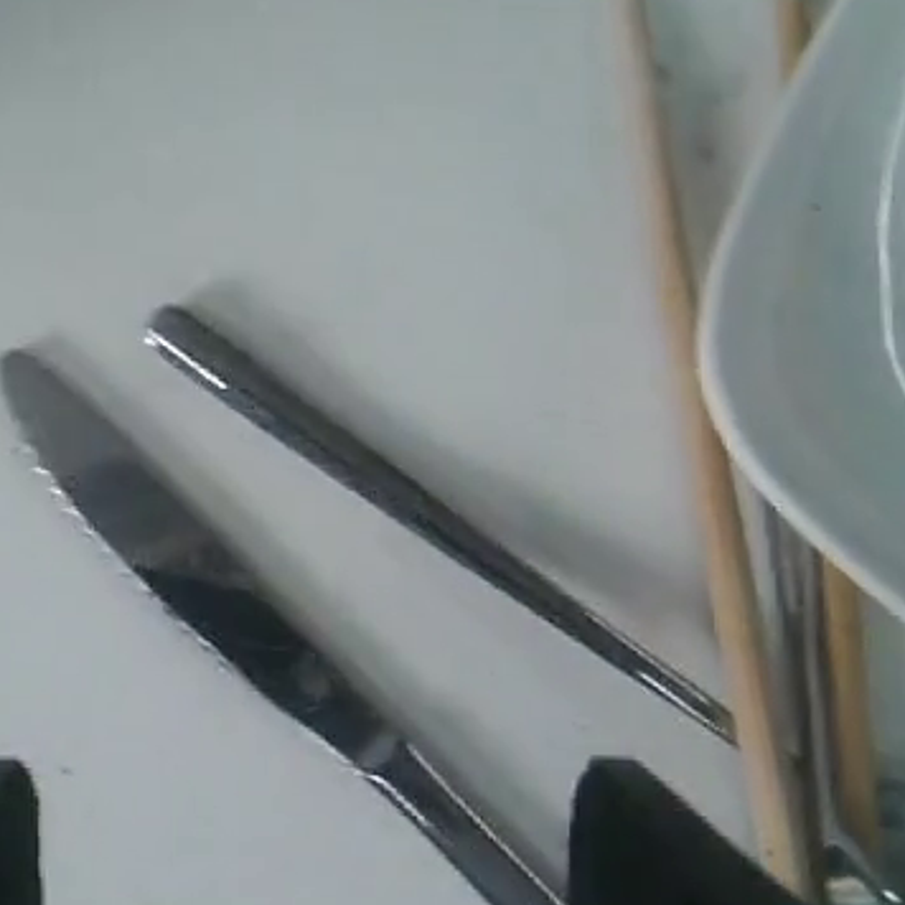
How far apart sideways are the gripper tips and the wooden chopstick located at x=779, y=814, and in what direction? Say it as you would aloud.
Right by nine centimetres.

What distance along the pointing axis separates the jaws from the wooden chopstick located at x=779, y=814? Say it as you would aloud.
Ten centimetres.

